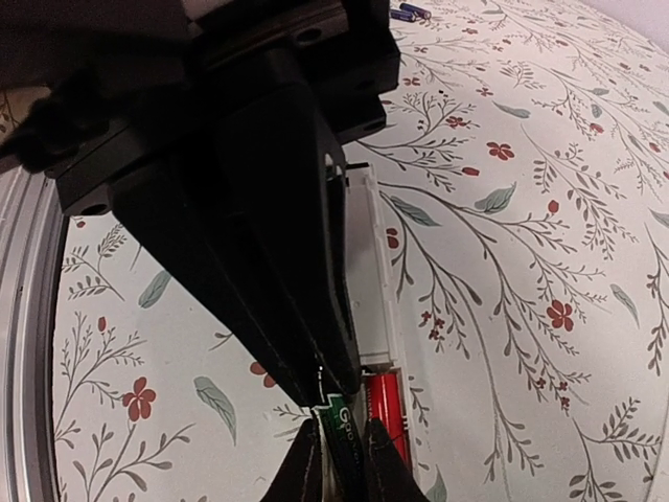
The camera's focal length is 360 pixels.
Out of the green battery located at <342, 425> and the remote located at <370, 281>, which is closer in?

The green battery

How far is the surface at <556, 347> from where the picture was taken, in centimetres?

12.2 cm

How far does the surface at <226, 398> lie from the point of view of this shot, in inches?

5.0 in

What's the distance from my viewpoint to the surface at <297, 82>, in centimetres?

6.6 cm

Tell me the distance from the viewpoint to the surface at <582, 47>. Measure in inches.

10.9 in

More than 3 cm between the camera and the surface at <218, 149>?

Yes

